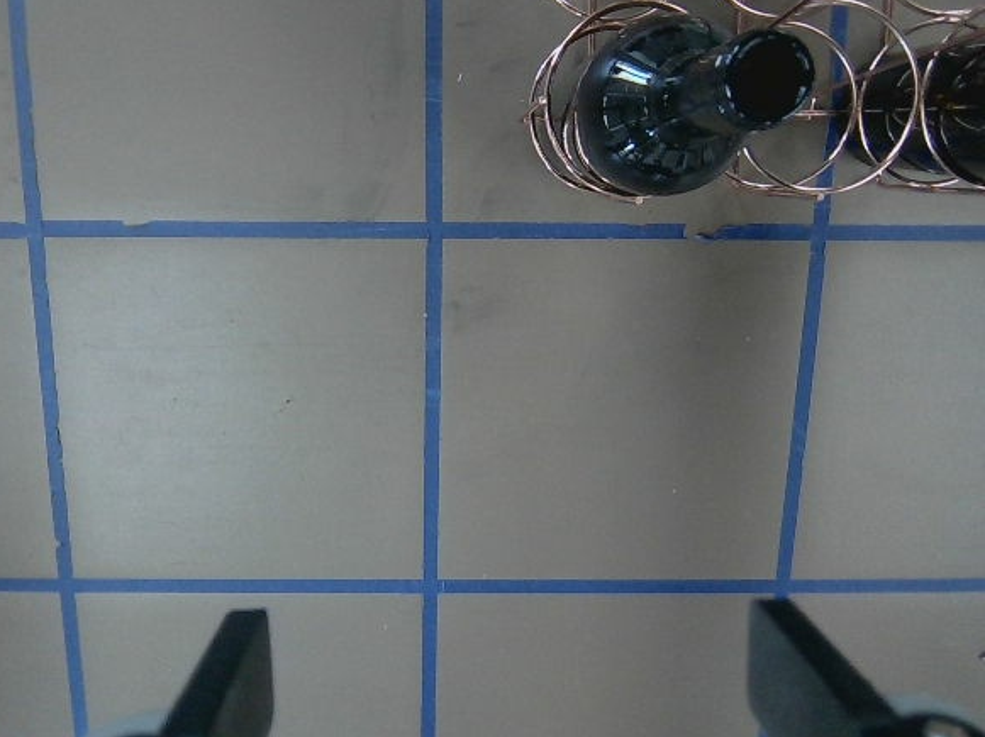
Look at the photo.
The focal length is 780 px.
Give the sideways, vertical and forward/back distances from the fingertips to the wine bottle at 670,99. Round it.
Head 7cm to the right, 13cm up and 13cm forward.
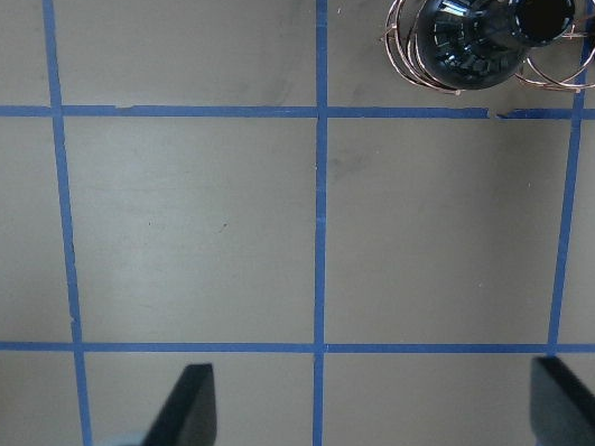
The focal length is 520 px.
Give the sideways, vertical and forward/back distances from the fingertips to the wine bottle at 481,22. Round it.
Head 7cm to the right, 13cm up and 12cm forward.
